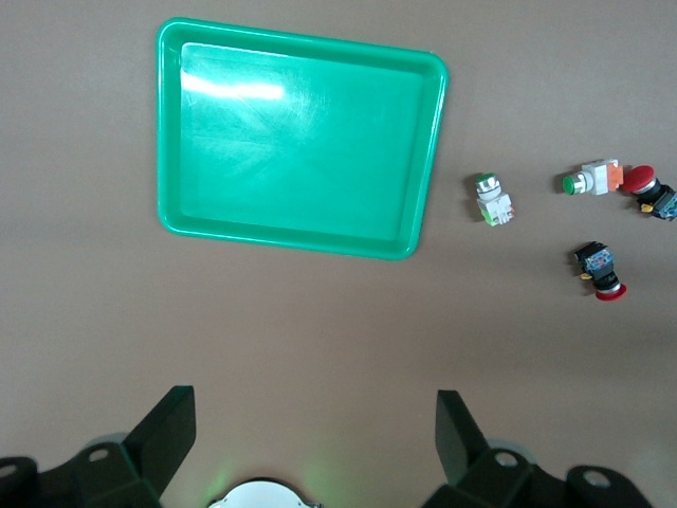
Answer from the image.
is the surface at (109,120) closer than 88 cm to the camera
Yes.
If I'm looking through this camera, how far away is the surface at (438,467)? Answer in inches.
I'd say 27.2 in.
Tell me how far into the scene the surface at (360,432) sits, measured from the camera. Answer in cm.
Estimated at 66.3 cm.
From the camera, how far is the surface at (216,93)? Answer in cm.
49.7 cm, roughly.
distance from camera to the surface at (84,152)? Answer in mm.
516 mm or so.
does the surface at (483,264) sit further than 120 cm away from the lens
No.
